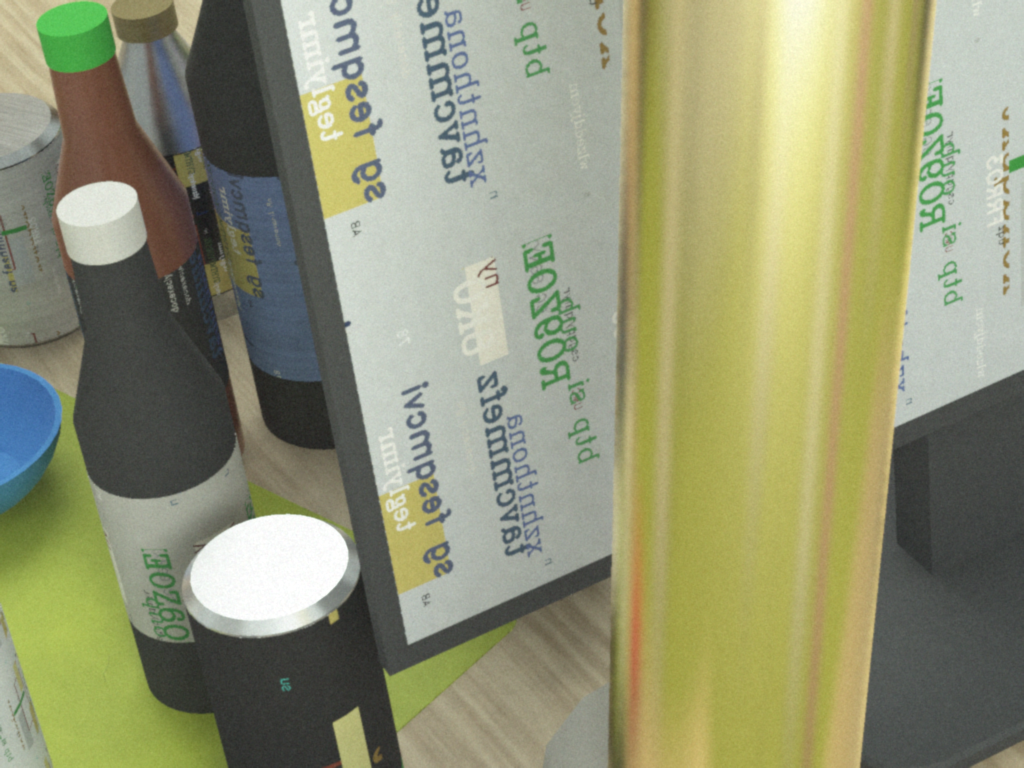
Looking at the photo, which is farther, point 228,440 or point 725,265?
point 228,440

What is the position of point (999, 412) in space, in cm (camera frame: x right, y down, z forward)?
(19.5, 1.1, 100.5)

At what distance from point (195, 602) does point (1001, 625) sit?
327 mm

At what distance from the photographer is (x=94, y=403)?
0.95 m

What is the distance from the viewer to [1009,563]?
1.03 meters

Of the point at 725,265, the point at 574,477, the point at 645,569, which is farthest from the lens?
the point at 574,477

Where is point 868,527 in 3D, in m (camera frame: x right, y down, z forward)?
(0.085, 0.034, 0.599)

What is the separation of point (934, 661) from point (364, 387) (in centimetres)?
29.2

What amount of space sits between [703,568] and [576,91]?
0.861ft

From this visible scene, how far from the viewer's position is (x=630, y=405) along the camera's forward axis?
58.6 cm

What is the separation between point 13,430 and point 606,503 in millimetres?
390

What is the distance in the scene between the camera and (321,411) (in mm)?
1157

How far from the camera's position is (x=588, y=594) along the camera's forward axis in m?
1.07

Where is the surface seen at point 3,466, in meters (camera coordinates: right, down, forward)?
(-0.239, 0.039, 1.182)

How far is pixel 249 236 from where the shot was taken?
43.51 inches

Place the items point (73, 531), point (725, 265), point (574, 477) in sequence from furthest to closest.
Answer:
1. point (73, 531)
2. point (574, 477)
3. point (725, 265)

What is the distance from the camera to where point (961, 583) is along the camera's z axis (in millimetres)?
1029

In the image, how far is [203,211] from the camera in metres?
1.23

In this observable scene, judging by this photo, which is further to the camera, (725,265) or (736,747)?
(736,747)

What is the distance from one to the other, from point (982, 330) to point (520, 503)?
201 mm

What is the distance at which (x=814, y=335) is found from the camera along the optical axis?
0.55m

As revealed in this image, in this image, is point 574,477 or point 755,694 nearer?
point 755,694

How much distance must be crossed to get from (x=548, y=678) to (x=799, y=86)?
54.7cm
